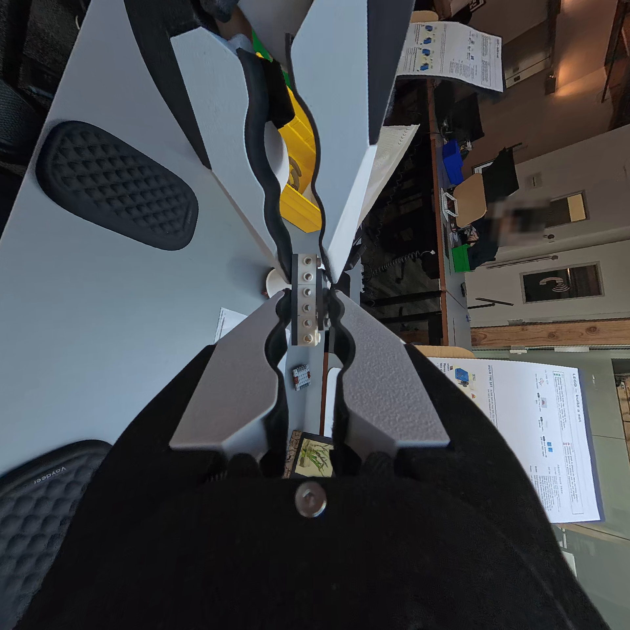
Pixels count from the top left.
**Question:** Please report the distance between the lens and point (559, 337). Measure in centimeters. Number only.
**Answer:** 218.9

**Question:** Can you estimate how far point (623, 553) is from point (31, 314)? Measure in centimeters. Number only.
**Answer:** 474.4

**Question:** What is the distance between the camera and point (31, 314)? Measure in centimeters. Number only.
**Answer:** 29.7

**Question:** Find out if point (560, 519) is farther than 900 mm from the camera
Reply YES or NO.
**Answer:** NO

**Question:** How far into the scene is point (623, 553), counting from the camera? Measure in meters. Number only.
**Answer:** 2.628

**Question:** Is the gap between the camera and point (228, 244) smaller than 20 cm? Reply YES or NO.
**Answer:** NO

